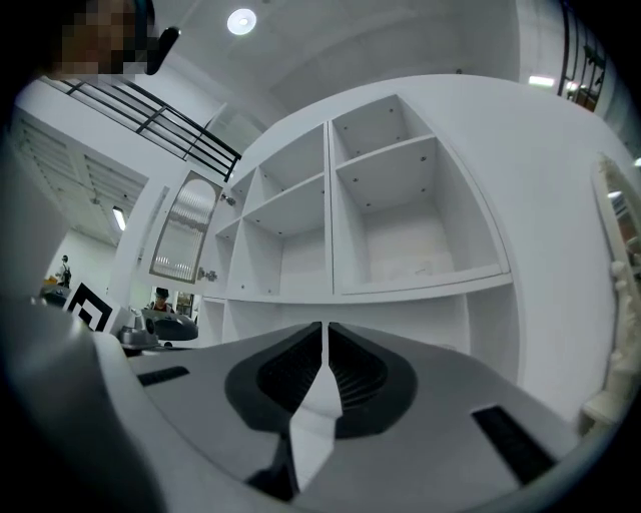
is the point at <369, 273> more distant from the lens than the point at <291, 150>
no

Judging from the image, how far is the point at <351, 154> from the point at <186, 190>? Round it. Reply in plain English.
About 86 centimeters.

How far away from the viewer does the point at <351, 154> sit? Round it. Reply in plain English.
Roughly 61 centimeters from the viewpoint.

